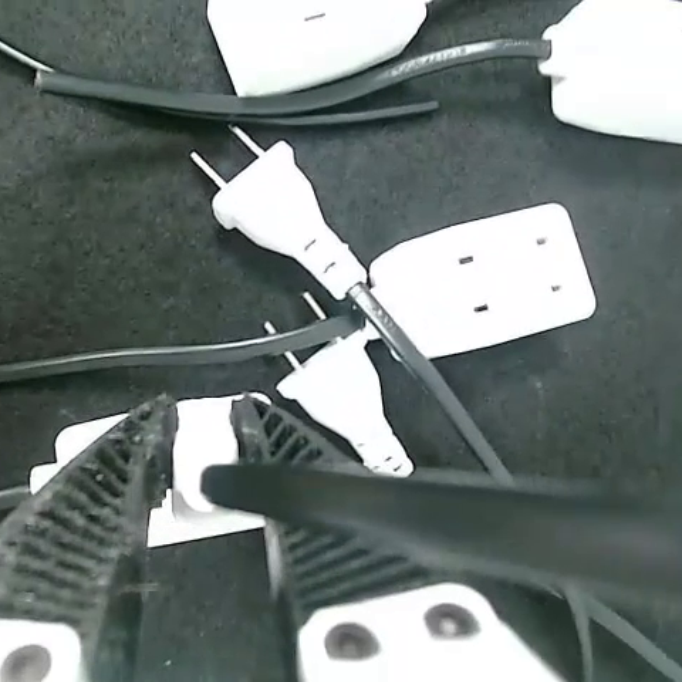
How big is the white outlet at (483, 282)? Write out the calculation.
Real size ≈ 5.1 cm
Endpoints: (388, 309), (582, 255)
Size in the image = √((582 - 388)² + (309 - 255)²) = 201 px
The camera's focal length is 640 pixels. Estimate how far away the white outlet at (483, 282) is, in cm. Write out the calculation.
Depth = focal length · real size / size in the image = 640 · 5.1 / 201 = 16.2 cm
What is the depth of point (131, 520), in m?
0.098
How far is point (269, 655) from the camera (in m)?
0.156
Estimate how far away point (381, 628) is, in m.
0.077
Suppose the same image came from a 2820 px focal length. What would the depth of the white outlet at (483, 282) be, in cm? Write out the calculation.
Depth = focal length · real size / size in the image = 2820 · 5.1 / 201 = 71.6 cm
